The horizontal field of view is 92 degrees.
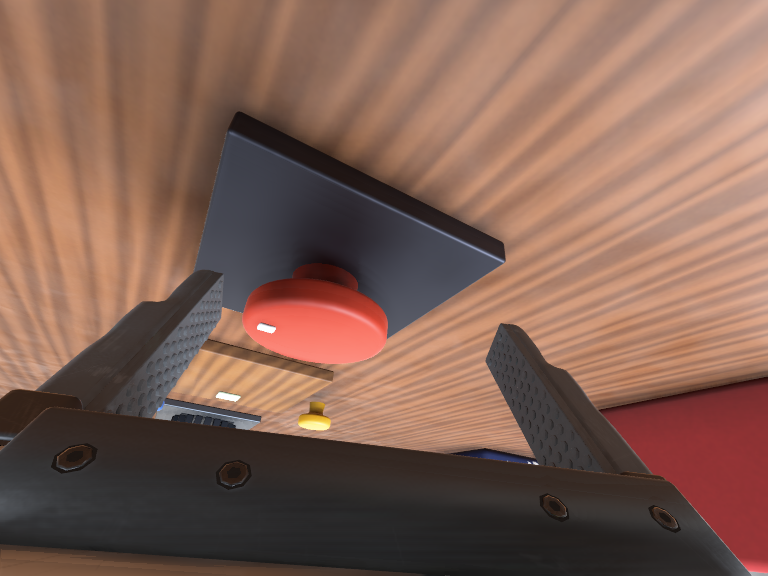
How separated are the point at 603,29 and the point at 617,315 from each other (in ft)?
0.59

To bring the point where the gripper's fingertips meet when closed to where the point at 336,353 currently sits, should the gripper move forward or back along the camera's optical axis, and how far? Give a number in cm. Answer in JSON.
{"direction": "forward", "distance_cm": 4.8}

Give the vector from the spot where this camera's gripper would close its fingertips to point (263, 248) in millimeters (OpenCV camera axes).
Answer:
(-51, -32, 31)

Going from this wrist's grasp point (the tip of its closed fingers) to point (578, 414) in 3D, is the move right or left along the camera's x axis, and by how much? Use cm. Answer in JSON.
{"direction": "right", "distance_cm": 6.4}

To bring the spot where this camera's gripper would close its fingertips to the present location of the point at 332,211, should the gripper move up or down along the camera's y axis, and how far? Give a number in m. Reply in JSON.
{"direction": "up", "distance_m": 0.045}

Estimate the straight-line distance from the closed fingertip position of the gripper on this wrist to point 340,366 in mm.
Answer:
213

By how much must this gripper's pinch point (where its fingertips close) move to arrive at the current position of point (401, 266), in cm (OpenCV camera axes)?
(1.7, -2.4, 3.4)

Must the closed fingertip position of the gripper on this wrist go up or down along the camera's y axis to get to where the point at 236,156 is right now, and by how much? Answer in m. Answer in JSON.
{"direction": "up", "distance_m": 0.061}

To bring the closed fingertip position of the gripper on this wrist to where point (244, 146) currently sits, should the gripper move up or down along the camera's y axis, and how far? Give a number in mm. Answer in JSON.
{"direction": "up", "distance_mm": 63}

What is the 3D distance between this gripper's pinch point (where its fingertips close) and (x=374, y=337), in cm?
2.9

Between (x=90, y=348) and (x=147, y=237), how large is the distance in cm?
13.8

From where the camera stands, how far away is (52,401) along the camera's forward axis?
68 millimetres

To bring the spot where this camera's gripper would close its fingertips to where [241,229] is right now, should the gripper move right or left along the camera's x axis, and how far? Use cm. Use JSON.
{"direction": "left", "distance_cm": 5.8}

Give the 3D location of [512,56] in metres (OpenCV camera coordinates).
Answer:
(0.039, -0.070, 0.112)

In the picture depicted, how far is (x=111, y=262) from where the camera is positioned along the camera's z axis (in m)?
0.23

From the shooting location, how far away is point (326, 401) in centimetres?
46.3

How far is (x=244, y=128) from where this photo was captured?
131 mm

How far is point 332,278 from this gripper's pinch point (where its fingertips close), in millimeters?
44

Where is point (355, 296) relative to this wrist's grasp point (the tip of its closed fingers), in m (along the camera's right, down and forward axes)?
(-0.005, -0.009, 0.014)

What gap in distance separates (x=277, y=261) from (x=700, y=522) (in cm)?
17.6
